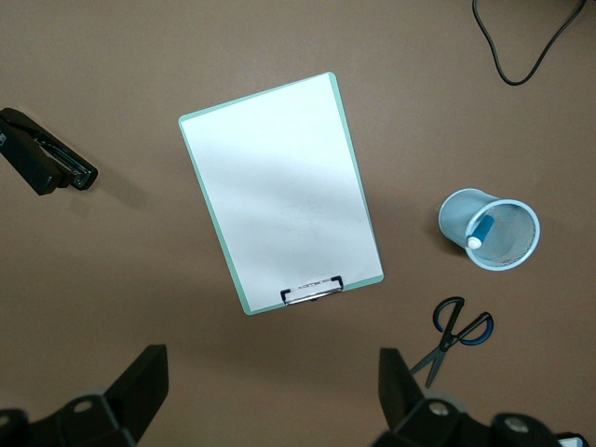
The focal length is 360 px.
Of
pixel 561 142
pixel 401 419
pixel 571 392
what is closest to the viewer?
pixel 401 419

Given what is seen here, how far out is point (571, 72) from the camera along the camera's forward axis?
47.6 cm

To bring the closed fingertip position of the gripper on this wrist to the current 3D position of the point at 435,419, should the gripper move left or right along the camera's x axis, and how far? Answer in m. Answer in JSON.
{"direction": "right", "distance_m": 0.048}

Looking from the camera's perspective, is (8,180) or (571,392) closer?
(8,180)

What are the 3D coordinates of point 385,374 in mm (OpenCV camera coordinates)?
(32, 57, 137)

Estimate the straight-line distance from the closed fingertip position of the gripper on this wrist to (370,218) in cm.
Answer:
38.6

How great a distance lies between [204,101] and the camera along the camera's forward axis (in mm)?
490

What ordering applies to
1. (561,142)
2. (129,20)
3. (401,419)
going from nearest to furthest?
(401,419) < (129,20) < (561,142)

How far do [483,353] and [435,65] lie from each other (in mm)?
447

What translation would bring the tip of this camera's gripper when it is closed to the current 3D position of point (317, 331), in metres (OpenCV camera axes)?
(0.037, 0.110, 0.407)

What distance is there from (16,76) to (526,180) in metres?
0.722

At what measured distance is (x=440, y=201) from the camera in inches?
20.45

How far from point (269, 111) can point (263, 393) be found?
450mm

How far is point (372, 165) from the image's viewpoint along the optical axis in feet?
1.668

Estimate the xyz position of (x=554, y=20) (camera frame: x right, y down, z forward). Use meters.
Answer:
(0.328, -0.265, 0.462)

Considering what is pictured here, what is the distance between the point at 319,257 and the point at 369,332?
5.90 inches

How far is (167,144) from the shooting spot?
50.4cm

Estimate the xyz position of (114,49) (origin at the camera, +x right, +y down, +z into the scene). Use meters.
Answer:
(-0.248, -0.234, 0.475)

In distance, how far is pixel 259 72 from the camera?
48.0 cm

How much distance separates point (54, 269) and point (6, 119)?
0.224m

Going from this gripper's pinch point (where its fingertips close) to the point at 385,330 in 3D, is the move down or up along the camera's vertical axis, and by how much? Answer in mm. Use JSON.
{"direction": "down", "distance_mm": 106}

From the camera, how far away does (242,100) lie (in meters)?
0.488

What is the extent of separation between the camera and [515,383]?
589mm

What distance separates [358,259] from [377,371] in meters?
0.198

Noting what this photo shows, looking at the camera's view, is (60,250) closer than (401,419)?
No

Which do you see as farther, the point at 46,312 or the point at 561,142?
the point at 46,312

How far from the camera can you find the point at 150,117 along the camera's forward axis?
49.6cm
